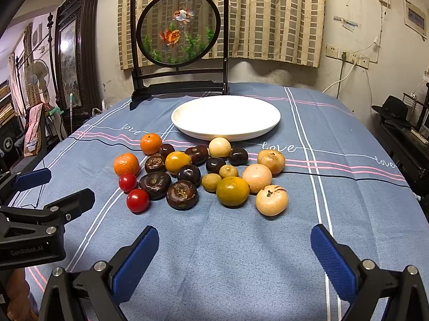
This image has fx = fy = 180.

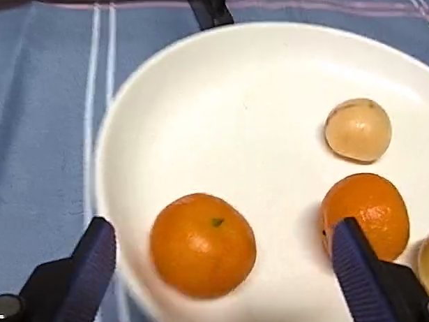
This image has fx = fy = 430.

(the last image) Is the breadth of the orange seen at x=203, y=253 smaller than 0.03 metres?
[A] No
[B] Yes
A

